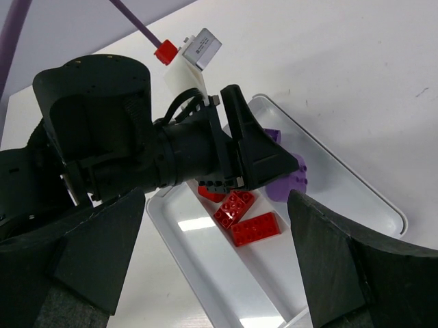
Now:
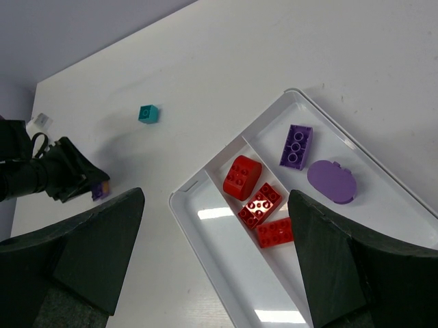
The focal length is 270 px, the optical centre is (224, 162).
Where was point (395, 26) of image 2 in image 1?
[350, 37]
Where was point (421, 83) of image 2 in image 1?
[375, 86]
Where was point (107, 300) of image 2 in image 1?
on the gripper
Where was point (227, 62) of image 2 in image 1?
hidden
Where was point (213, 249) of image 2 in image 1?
[191, 251]
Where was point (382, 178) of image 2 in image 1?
[344, 174]
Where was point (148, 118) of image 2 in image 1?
hidden
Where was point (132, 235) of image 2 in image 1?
on the gripper
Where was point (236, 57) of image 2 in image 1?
[208, 67]
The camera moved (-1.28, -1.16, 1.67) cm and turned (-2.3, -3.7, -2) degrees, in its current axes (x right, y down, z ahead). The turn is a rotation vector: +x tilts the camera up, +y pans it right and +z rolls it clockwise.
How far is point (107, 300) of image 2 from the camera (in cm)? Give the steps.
In image 1: it moves with the camera, so can't triangulate
Depth by eye ≈ 10.7 cm
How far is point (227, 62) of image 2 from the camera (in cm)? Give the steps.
In image 1: hidden, so can't triangulate
Depth by eye ≈ 50.3 cm
